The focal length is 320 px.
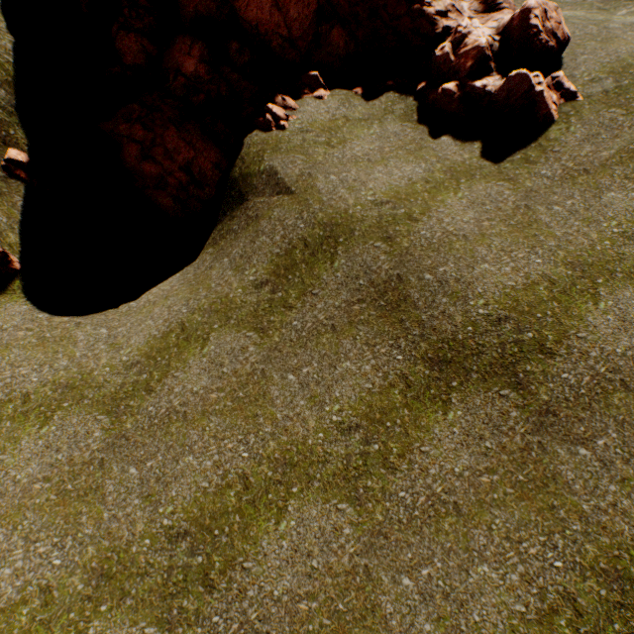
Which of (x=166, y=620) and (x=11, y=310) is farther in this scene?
(x=11, y=310)

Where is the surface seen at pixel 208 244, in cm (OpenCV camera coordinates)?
(-277, -186, 809)

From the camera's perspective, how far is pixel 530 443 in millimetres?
4602

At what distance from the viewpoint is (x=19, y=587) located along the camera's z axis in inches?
175

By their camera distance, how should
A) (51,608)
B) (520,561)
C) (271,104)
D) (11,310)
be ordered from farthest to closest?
(271,104) → (11,310) → (51,608) → (520,561)

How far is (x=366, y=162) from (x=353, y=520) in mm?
7232

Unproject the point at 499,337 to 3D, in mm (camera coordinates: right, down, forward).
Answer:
(2946, 327, 5109)

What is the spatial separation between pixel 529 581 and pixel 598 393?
270cm

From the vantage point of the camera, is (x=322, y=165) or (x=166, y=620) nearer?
(x=166, y=620)

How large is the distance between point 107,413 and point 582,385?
7.82 meters

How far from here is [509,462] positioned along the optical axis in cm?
457

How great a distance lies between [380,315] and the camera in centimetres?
573

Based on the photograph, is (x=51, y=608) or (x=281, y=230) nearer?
(x=51, y=608)

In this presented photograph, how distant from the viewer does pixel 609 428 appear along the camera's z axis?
445cm

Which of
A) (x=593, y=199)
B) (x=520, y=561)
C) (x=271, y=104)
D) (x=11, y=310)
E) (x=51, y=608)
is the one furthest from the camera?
(x=271, y=104)

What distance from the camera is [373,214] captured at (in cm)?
648

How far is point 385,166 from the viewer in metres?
7.39

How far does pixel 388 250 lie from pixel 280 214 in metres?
2.51

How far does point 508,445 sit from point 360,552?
8.61 feet

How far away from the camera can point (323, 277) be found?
6.21 metres

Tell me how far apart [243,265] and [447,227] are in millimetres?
4198

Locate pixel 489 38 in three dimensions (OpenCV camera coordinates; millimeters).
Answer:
(4103, -6618, 7523)

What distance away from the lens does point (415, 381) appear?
523 centimetres
